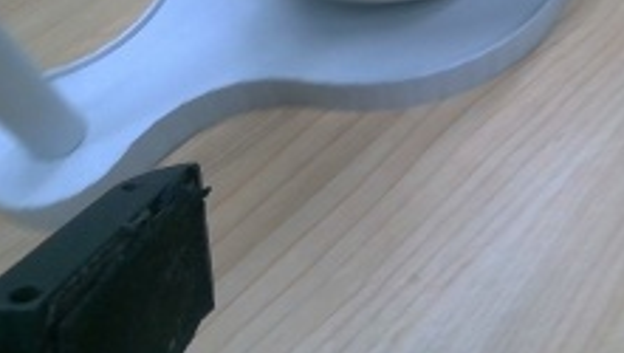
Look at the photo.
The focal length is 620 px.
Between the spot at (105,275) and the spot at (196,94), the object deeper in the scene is the spot at (196,94).
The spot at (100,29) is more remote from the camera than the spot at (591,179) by 7.7 centimeters.
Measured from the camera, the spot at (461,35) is 21.5 centimeters away.
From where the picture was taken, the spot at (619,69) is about 21.0 centimeters away.
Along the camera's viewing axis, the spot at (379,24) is 22.5 centimeters out.
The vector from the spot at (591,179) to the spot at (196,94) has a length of 13.8 centimeters.
